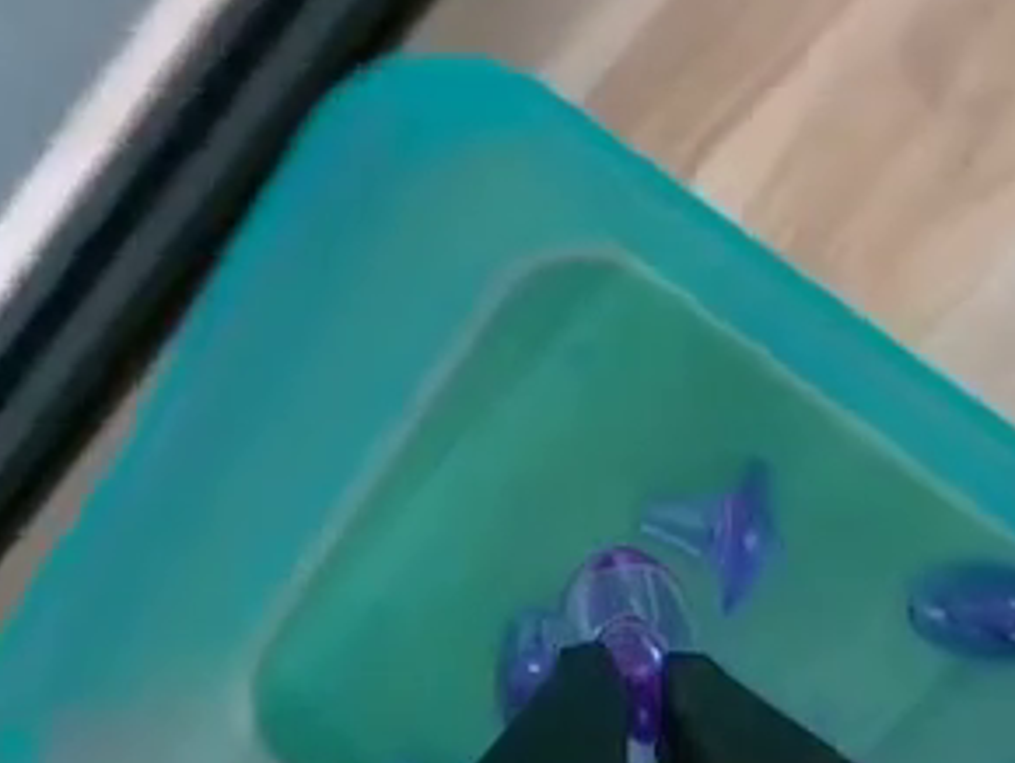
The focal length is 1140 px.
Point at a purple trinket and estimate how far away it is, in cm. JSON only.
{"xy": [992, 610], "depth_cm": 17.4}
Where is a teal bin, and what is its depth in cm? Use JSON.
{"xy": [502, 351], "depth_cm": 19.0}
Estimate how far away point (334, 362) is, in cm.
19.7
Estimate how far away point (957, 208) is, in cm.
17.2
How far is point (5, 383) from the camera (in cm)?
19.7
